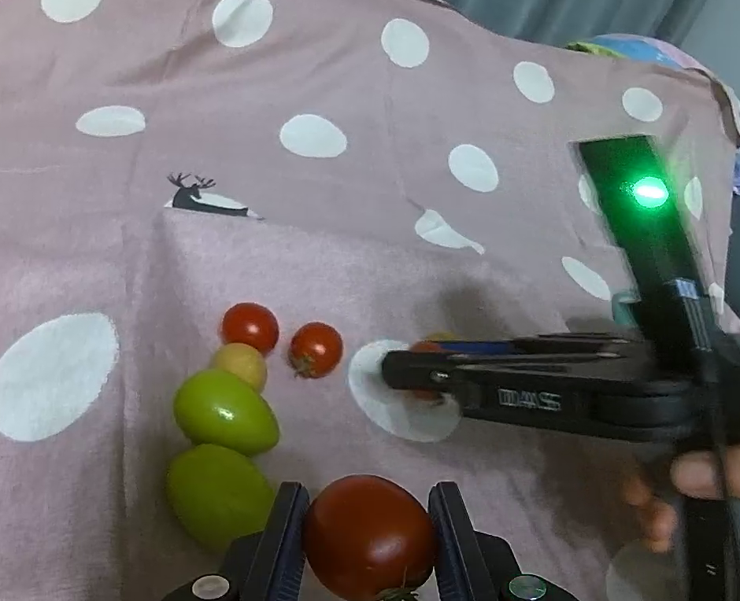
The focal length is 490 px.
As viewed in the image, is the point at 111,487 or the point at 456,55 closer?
the point at 111,487

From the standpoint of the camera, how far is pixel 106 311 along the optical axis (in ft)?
0.65

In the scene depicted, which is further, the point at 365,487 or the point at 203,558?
the point at 203,558

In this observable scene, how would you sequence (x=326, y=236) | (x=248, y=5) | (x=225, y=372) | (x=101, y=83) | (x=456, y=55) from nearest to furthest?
(x=225, y=372)
(x=326, y=236)
(x=101, y=83)
(x=248, y=5)
(x=456, y=55)

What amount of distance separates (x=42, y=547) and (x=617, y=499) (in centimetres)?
28.0

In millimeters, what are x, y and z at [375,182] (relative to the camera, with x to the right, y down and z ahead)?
(5, -115, 462)

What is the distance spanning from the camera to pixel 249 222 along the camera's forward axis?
28.6 centimetres

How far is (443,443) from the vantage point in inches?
9.80

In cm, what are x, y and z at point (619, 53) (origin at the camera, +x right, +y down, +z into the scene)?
(42.2, -44.6, 68.5)

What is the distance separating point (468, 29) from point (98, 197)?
52.6 cm

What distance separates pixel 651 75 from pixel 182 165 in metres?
0.71

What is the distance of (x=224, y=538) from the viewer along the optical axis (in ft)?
0.48

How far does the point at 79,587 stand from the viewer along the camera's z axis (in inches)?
4.19

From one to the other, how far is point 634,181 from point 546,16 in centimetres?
120.2

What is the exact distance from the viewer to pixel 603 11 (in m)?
1.06

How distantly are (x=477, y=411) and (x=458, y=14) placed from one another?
61.5 cm

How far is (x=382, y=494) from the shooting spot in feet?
0.34

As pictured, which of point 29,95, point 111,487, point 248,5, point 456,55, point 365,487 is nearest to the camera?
point 365,487

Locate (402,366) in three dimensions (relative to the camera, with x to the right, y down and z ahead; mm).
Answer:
(15, 31, 224)

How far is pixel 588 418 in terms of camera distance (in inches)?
5.29

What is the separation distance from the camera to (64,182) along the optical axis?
29.7 centimetres

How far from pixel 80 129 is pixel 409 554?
0.44 metres

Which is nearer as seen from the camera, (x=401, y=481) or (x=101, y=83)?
(x=401, y=481)
